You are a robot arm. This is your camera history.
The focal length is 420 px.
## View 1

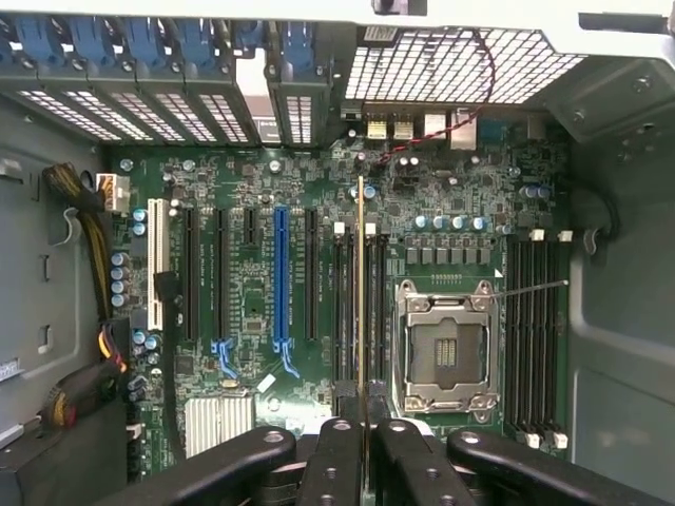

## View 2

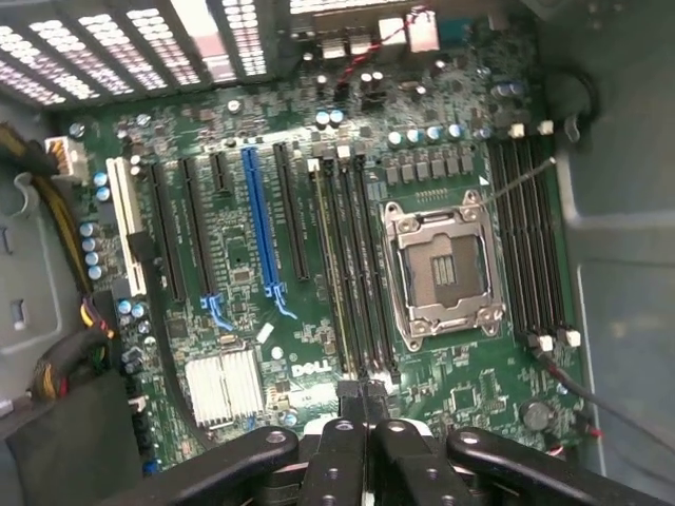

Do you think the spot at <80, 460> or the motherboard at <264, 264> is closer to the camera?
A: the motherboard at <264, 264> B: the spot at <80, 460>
B
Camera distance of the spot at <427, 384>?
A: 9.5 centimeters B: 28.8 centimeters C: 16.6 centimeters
B
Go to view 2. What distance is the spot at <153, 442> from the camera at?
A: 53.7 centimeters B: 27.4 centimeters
B
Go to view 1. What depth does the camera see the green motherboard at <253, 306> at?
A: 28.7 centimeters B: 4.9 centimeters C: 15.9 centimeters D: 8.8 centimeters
A
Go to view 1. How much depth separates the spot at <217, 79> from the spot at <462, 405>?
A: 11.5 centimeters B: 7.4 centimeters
A
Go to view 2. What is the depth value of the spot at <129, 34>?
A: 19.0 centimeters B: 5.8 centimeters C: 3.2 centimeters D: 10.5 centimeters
A
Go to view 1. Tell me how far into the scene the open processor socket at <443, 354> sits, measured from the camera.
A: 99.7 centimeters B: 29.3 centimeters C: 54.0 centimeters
B
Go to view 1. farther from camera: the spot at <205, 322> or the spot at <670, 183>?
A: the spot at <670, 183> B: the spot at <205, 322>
B
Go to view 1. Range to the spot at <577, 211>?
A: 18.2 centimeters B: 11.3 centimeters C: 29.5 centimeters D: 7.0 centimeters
C
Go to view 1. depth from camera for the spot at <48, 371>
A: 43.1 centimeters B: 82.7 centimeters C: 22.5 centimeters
C
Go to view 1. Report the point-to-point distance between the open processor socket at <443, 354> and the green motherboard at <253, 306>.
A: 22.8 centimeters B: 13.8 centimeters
B
